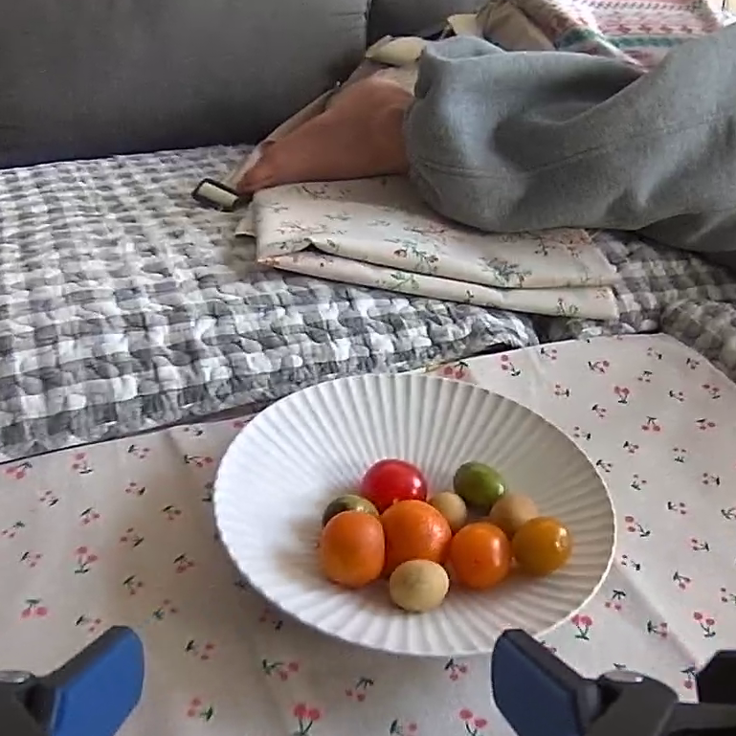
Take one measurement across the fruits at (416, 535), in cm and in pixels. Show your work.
Physical size ≈ 3.4 cm
Edge pixels: (385, 538), (451, 533)
Apparent size = sqrt((451 - 385)^2 + (538 - 533)^2) = 66 px
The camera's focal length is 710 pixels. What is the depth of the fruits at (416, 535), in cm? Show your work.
Depth = focal length * physical size / apparent size = 710 * 3.4 / 66 = 36.6 cm
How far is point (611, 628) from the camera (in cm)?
35.8
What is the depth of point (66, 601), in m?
0.364
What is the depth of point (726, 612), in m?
0.360
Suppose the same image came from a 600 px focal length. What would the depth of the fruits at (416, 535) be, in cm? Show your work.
Depth = focal length * physical size / apparent size = 600 * 3.4 / 66 = 30.9 cm
